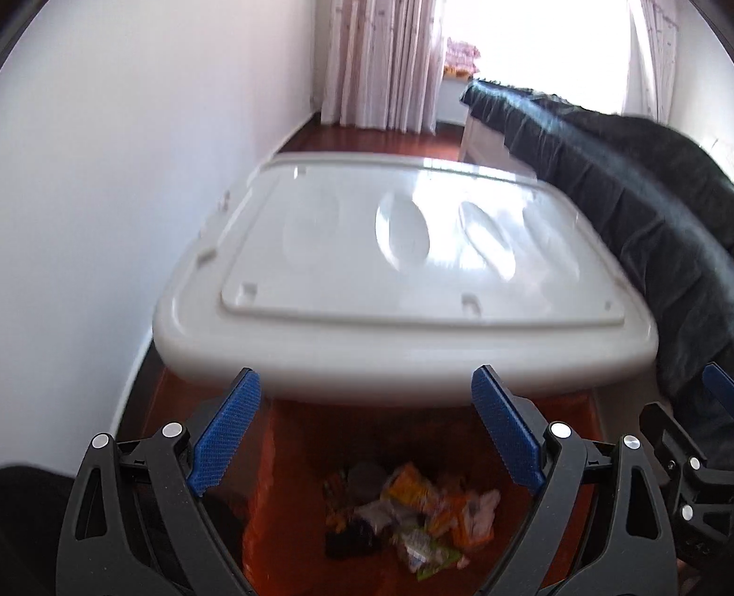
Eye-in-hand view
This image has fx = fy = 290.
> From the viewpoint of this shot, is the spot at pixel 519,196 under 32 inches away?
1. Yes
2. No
1
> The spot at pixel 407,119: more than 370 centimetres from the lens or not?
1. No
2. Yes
1
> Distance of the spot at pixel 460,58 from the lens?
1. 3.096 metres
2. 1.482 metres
2
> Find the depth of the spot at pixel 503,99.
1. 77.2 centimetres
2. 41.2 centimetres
1
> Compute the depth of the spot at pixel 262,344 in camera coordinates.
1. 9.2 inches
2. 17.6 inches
1
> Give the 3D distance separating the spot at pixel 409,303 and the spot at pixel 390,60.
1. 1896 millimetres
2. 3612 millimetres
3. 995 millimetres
1
